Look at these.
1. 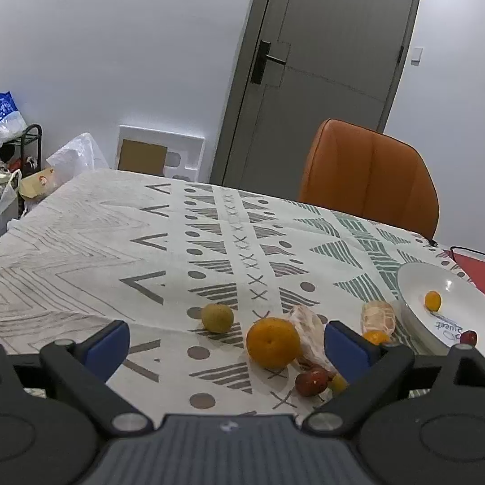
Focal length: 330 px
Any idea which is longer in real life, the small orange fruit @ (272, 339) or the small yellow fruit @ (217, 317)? The small orange fruit.
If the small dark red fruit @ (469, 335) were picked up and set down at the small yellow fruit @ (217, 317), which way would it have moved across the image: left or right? Left.
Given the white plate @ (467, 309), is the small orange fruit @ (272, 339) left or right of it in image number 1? Left.
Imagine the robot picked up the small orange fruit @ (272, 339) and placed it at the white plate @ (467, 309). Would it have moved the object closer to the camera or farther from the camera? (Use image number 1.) Farther.
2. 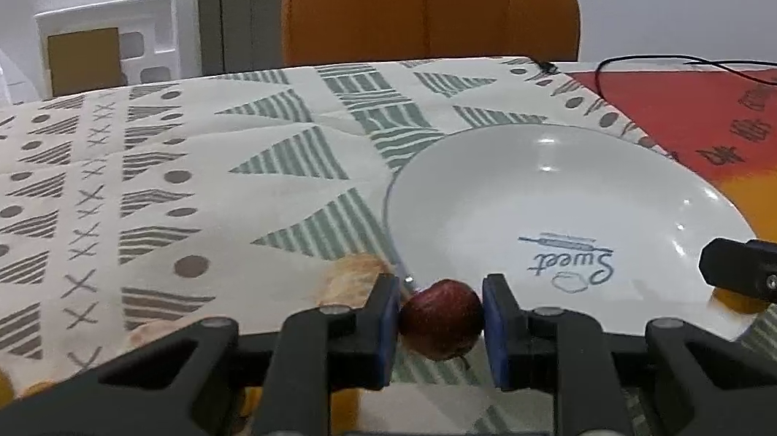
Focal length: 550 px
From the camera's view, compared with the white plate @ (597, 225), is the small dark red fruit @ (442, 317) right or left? Left.
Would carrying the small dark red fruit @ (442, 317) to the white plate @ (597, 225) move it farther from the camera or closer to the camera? Farther.
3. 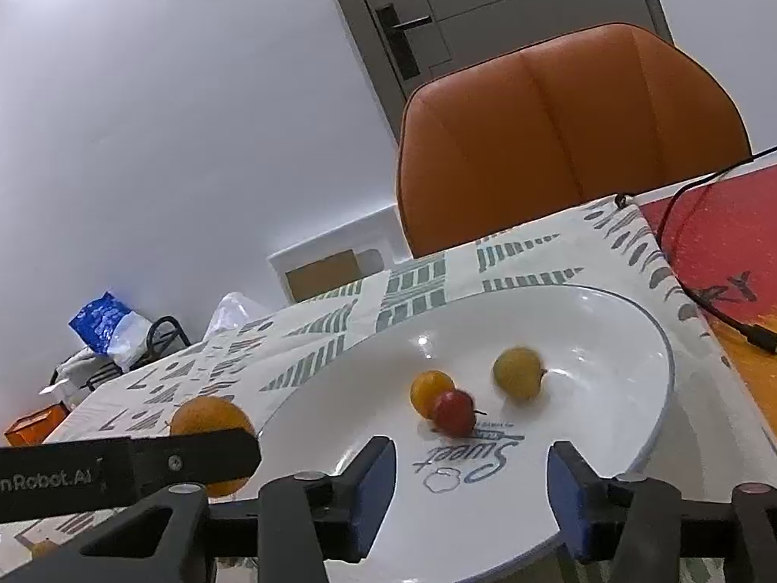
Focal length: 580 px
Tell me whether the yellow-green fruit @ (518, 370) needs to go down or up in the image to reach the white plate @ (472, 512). Down.
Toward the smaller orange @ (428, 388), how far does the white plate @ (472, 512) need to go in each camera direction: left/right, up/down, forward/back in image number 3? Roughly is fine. 21 millimeters to the left, then 47 millimeters up, then 49 millimeters forward.
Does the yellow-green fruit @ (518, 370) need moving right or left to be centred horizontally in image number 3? Left.
